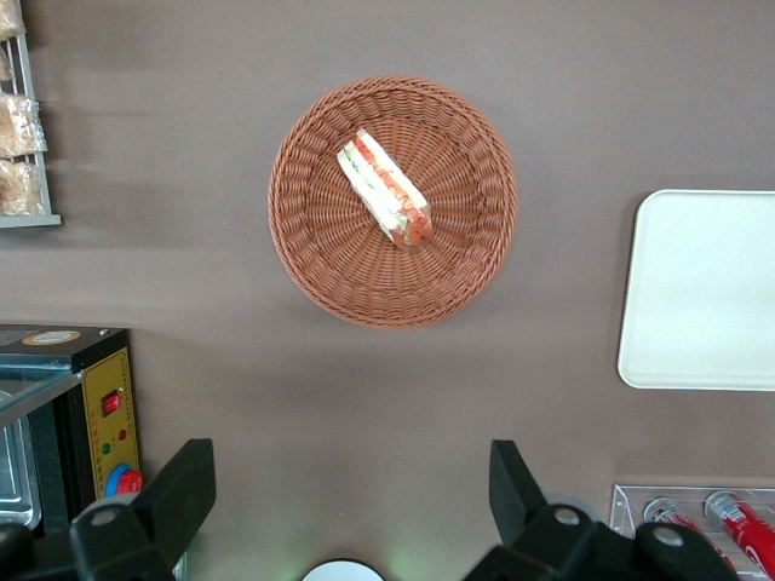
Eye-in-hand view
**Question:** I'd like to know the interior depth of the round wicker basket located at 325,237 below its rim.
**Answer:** About 0.051 m.

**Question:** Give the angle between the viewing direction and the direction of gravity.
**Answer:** About 11 deg.

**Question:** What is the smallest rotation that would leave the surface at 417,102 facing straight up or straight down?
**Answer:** About 62 deg.

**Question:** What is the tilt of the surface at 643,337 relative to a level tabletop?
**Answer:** About 0 deg.

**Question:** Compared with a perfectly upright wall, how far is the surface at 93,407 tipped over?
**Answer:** About 0 deg.

